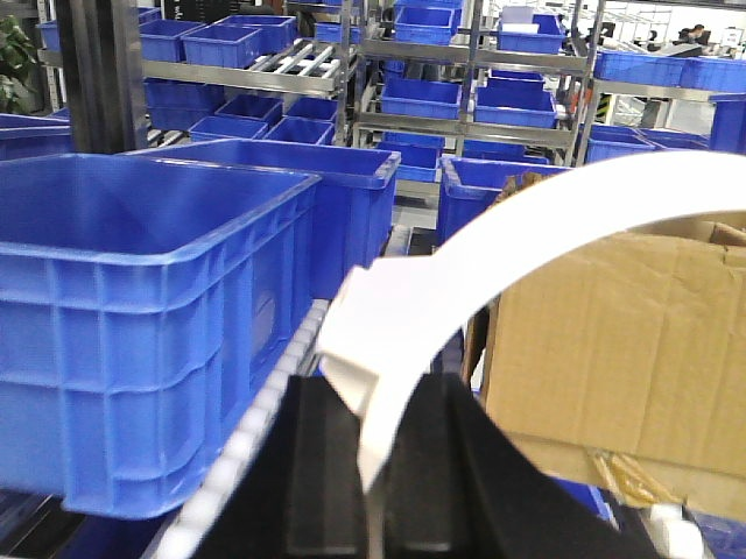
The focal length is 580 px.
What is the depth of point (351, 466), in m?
0.084
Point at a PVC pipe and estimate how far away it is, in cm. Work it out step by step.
Pixel: (513, 232)
Edge pixels: (340, 395), (666, 152)
Apparent size = sqrt((666 - 340)**2 + (395 - 152)**2) = 407 px
Actual size ~ 7.7 cm
Distance from the camera = focal length * actual size / apparent size = 580 * 7.7 / 407 = 11.0 cm
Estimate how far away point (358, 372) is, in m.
0.094
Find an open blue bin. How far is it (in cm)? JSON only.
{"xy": [152, 338], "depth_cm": 31.3}
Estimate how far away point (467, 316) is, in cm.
9.9
